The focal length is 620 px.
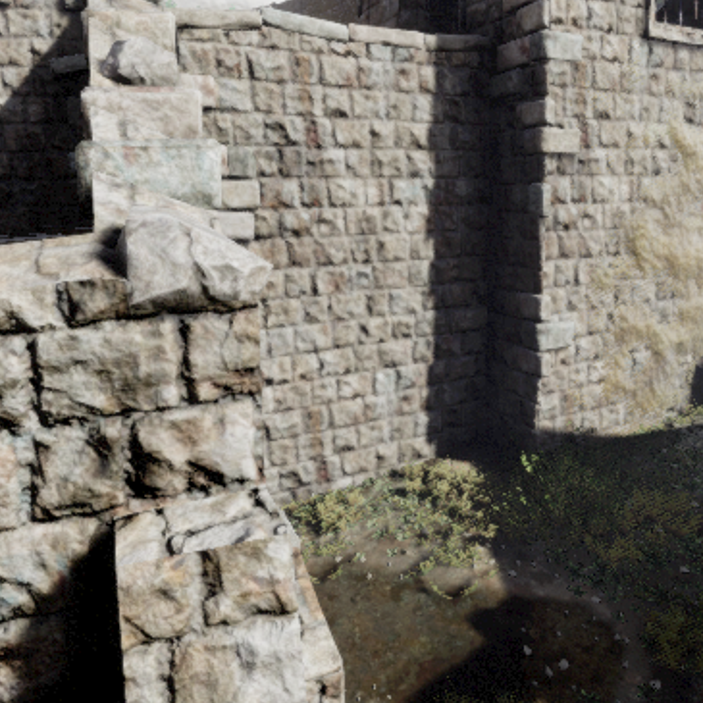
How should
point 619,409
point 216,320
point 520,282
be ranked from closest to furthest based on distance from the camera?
point 216,320 → point 520,282 → point 619,409

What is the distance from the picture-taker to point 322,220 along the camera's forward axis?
8699mm

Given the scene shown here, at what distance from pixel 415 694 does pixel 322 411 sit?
3960mm

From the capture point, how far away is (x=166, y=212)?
3.13 m

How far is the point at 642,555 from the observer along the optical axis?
7.69 metres

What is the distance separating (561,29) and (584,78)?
78cm

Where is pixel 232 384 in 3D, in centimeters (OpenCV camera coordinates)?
(-62, 16, 328)

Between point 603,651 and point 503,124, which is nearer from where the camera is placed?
point 603,651

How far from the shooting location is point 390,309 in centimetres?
947

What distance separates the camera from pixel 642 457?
32.5 ft

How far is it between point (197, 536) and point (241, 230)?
5735mm

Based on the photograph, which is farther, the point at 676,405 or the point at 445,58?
the point at 676,405

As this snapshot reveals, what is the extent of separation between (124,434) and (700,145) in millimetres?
10395

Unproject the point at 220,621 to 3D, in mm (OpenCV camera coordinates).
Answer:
(-583, 1205, 2929)

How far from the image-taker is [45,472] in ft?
10.1

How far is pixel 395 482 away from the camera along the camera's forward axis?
9.89 m

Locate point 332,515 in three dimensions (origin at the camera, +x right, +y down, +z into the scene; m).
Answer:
(-0.25, 2.30, 9.02)

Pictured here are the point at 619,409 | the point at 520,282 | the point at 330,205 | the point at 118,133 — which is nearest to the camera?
the point at 118,133

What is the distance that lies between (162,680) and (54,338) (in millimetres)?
1598

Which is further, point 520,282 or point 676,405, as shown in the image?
point 676,405

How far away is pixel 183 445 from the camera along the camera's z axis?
3273 mm

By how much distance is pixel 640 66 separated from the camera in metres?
8.94

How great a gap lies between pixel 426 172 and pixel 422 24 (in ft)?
13.3
